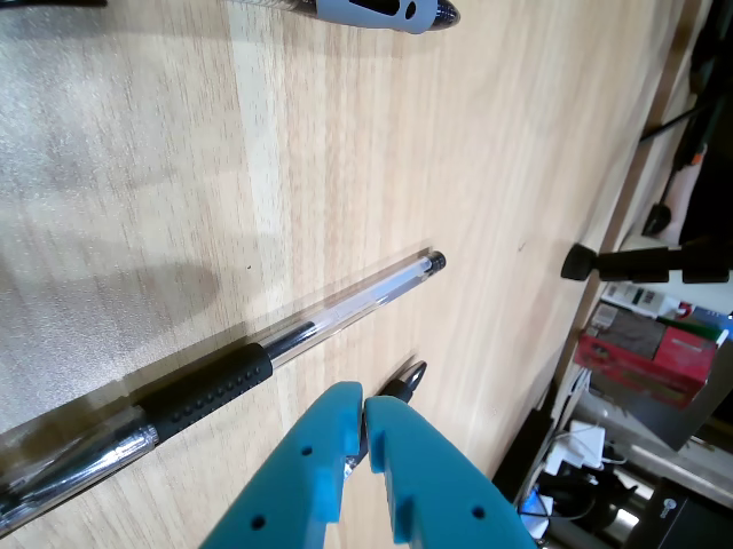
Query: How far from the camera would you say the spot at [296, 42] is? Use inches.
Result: Roughly 4.7 inches from the viewpoint.
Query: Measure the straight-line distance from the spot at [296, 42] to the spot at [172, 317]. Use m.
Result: Just about 0.091 meters.
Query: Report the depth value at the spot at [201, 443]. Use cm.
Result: That's 14.9 centimeters.
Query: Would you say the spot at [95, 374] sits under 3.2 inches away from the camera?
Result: no
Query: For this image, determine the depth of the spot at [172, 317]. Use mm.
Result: I'd estimate 121 millimeters.
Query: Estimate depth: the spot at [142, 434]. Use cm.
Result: Roughly 11.6 centimeters.
